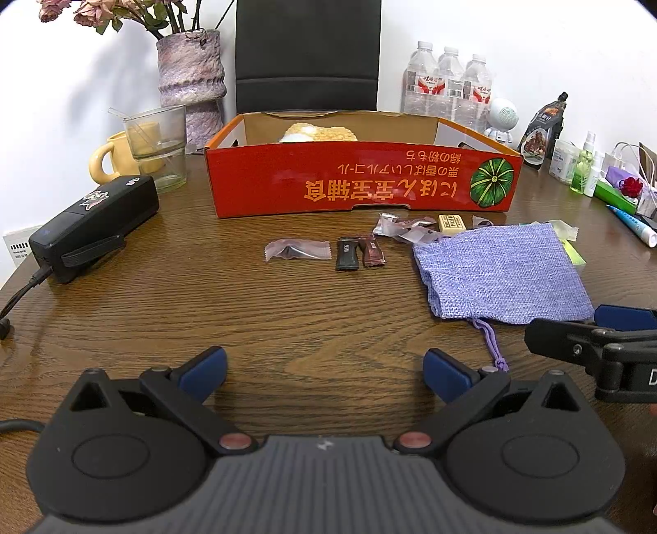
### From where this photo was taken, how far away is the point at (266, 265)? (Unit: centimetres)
22.6cm from the camera.

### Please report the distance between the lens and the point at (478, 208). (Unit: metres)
Around 0.309m.

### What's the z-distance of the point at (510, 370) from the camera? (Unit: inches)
Roughly 5.9in.

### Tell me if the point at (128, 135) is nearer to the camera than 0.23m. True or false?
False

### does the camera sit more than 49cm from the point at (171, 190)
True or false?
False

